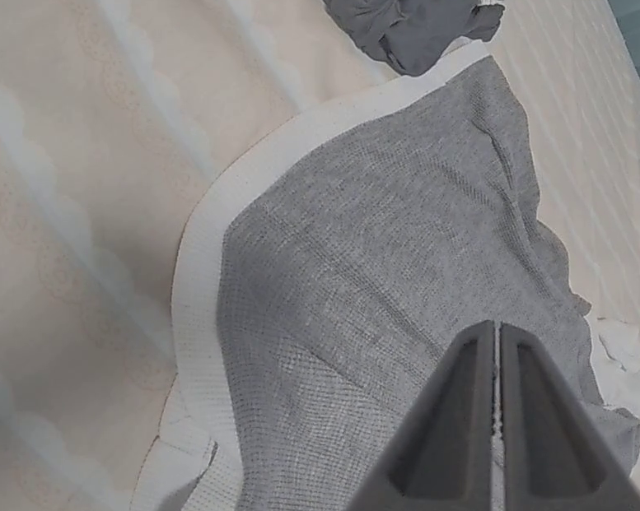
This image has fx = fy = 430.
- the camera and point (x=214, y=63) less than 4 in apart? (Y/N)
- N
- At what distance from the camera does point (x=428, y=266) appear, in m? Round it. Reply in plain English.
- From the lens, point (x=428, y=266) is about 0.32 m away.
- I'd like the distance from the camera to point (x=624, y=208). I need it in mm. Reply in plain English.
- Seen from the camera, point (x=624, y=208) lies at a depth of 643 mm.
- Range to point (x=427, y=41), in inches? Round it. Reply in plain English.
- Point (x=427, y=41) has a depth from the camera of 12 in.
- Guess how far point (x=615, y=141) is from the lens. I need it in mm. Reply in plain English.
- The camera sees point (x=615, y=141) at a depth of 672 mm.
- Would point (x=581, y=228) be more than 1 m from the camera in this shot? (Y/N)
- N
